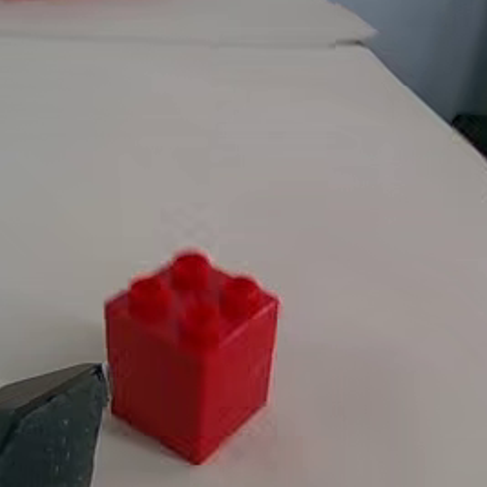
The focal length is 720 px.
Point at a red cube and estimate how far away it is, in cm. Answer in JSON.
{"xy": [192, 354], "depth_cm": 16.6}
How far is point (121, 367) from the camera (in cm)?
18.2
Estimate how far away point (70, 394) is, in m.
0.088
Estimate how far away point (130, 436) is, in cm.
19.0
